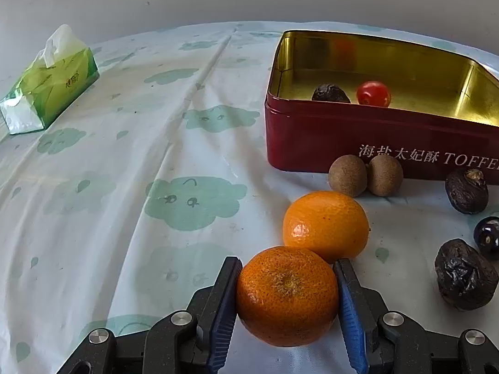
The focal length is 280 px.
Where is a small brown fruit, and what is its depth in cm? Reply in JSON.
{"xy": [347, 175], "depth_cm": 16.0}
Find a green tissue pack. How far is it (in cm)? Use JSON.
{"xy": [63, 70], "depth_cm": 25.3}
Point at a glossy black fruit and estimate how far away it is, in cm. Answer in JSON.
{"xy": [492, 233], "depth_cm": 12.9}
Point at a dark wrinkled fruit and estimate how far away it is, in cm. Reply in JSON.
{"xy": [467, 279], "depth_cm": 10.3}
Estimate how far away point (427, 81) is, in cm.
29.9
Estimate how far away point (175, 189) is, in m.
0.174
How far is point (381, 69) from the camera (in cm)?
29.7
